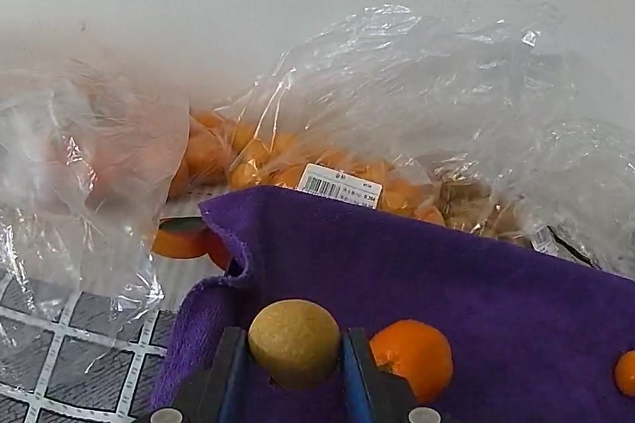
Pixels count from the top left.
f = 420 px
Width across the round tan-brown fruit located at (293, 351), please. [centimeters]
Answer:
2.4 centimeters
distance camera the purple towel
[centimeters]
Answer:
25.9 centimeters
How far into the scene is the small orange fruit located at (634, 372), counting from the camera? [centimeters]
Answer:
19.9 centimeters
Give me the range from the camera to the round tan-brown fruit located at (293, 351). [centimeters]
Answer:
10.8 centimeters
